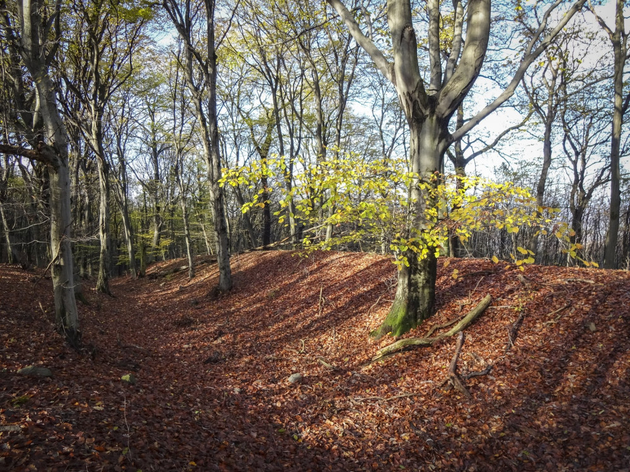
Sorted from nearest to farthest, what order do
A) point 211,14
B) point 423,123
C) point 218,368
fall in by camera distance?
point 423,123 → point 218,368 → point 211,14

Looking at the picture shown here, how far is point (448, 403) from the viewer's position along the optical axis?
16.3 feet

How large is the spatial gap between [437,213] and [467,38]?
3197 mm

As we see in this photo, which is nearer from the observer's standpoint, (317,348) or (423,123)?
(423,123)

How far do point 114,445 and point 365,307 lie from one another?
21.5 feet

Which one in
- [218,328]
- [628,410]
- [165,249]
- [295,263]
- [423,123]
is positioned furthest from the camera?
[165,249]

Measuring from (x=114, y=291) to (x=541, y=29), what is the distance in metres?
20.9

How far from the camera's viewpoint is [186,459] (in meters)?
3.71

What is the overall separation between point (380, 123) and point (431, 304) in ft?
69.8

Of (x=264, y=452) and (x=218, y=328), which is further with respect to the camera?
(x=218, y=328)

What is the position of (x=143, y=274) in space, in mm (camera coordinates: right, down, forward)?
(-12259, 2722, 23188)

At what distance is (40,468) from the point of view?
9.36 ft

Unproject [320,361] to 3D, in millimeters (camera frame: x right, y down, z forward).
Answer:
(132, 2770, 7156)

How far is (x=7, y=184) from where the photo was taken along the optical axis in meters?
14.7

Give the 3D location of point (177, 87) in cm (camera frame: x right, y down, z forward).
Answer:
(-904, -979, 2142)

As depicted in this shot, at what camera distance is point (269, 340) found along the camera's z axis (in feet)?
29.1

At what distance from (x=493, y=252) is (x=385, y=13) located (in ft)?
67.4

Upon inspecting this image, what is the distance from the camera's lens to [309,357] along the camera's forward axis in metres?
7.53

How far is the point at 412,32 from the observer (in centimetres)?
593

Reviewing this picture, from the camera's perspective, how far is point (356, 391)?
19.1 ft

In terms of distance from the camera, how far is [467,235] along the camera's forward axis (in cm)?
486

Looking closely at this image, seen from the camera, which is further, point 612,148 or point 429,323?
point 612,148

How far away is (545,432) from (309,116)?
22463mm
